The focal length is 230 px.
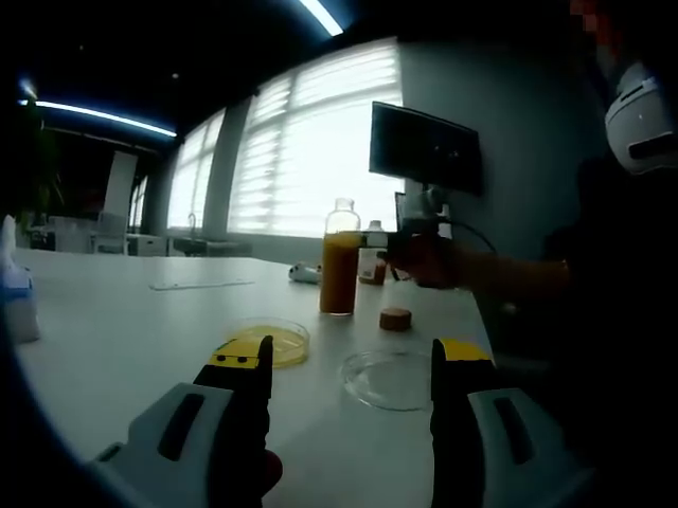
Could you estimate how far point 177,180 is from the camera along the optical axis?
3.146 m

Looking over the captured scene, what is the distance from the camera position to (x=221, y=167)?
2.328 meters

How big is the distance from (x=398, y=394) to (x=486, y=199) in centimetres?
119.9

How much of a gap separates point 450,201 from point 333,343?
1.123 meters

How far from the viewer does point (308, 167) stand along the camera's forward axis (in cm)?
169.3

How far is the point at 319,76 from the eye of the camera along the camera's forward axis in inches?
67.15

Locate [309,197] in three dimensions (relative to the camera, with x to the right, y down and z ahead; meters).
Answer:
(-0.271, -0.378, 1.674)

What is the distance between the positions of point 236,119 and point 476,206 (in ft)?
9.199

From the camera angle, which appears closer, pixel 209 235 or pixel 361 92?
pixel 361 92

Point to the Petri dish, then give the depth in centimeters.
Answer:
[290,344], 25.0 centimeters

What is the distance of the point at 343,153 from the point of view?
5.069 feet

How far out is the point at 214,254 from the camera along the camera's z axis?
1.661 metres

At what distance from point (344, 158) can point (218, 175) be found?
5.780ft

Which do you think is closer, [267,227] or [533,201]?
[533,201]

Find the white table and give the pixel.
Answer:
(117, 328)

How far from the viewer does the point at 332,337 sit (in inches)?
11.99

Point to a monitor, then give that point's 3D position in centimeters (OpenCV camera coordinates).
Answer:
[424,148], at (37.1, -46.3, 94.4)

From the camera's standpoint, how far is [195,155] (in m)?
2.814

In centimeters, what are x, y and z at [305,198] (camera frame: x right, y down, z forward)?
(-30.7, -37.4, 169.1)

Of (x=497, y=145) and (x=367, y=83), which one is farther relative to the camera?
(x=367, y=83)
